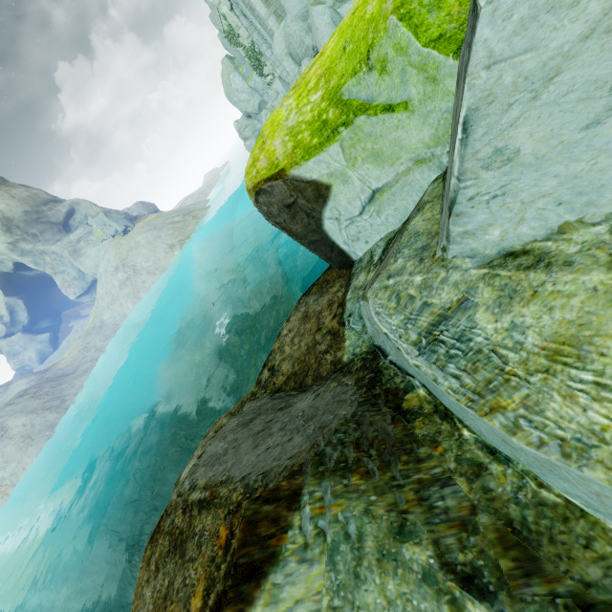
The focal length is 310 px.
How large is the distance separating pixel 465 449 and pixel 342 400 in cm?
83

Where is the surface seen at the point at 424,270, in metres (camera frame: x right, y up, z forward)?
(0.67, 0.20, 1.73)

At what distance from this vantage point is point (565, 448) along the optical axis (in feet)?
3.08

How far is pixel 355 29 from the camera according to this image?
2.71 meters

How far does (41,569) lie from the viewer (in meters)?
19.3

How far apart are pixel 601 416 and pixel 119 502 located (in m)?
25.2

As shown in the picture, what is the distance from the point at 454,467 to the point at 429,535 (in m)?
0.28

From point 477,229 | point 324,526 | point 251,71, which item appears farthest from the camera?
point 251,71

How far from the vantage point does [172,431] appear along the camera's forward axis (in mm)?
21812

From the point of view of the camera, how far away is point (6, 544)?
2156cm

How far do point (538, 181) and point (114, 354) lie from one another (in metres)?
39.4

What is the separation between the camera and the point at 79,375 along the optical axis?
31516mm

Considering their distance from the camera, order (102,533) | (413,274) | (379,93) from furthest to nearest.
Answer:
1. (102,533)
2. (379,93)
3. (413,274)

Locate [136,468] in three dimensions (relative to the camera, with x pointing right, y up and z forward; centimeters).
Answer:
(-1133, -1082, 2042)

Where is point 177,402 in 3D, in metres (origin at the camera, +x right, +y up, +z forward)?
(-10.34, -7.72, 24.59)

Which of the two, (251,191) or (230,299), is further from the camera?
(230,299)

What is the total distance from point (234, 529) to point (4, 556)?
33.0 meters

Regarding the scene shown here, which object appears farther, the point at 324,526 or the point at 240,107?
the point at 240,107

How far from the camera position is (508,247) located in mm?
1316

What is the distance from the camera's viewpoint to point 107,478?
809 inches

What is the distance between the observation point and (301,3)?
21.2 m

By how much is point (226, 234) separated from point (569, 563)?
40062 mm

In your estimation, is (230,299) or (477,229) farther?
(230,299)
